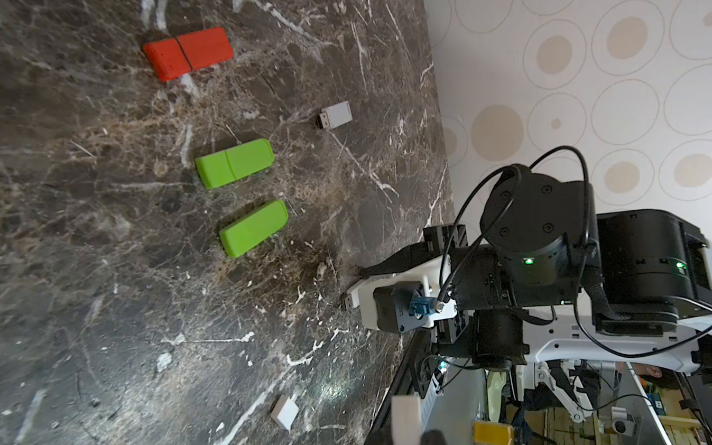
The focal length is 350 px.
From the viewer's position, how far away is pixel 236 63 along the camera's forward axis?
26.2 cm

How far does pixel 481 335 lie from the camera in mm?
493

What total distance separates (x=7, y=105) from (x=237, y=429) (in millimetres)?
193

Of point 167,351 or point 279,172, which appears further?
point 279,172

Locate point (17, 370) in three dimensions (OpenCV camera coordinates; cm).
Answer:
(-13.1, 5.5, 15.4)

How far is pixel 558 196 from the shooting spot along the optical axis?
0.211 meters

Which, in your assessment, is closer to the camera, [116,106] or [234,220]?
[116,106]

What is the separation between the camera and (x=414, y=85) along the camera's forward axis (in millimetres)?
562

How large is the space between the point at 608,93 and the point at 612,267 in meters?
0.505

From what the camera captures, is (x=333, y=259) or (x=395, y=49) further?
(x=395, y=49)

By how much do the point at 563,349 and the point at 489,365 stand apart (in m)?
0.102

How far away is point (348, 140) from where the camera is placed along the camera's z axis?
38.0 centimetres

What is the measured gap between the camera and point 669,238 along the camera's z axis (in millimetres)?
224

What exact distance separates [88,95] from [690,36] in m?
0.768

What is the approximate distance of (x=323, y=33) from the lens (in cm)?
35.4

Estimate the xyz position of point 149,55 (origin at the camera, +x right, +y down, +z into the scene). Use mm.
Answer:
(-105, -81, 208)

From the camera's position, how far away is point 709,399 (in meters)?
0.652

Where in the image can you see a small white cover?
(407, 418)
